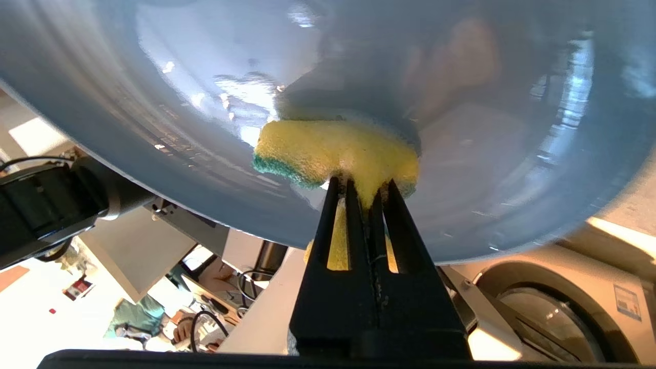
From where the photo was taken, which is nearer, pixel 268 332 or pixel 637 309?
pixel 268 332

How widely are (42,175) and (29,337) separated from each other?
3.52 metres

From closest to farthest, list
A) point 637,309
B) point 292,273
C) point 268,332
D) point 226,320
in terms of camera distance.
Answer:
point 268,332 → point 292,273 → point 637,309 → point 226,320

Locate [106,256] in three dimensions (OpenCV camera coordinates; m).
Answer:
(-0.851, 0.266, 1.253)

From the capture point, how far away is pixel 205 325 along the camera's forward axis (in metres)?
1.81

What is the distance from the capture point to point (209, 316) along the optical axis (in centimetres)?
178.8

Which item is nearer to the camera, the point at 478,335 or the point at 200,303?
the point at 478,335

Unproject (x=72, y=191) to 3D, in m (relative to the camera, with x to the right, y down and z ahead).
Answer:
(-0.283, 0.006, 0.362)

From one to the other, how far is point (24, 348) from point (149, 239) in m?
2.29

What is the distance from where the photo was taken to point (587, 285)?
1.08 metres

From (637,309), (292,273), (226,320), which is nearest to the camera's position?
(292,273)

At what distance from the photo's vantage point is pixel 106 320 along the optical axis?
3.21 metres

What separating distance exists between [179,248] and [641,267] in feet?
6.33

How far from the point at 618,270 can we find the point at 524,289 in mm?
412

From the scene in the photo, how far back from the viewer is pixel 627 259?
110.8cm

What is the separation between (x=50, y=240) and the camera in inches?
13.18

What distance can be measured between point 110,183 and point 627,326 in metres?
1.37

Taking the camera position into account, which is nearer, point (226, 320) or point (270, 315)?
point (270, 315)

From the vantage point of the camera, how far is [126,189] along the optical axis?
0.40 metres

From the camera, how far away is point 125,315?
320.8 cm

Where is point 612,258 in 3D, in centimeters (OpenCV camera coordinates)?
(97.7, 24.7, 112.9)

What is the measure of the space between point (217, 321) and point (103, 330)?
2.24m

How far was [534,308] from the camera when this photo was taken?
1.02 m
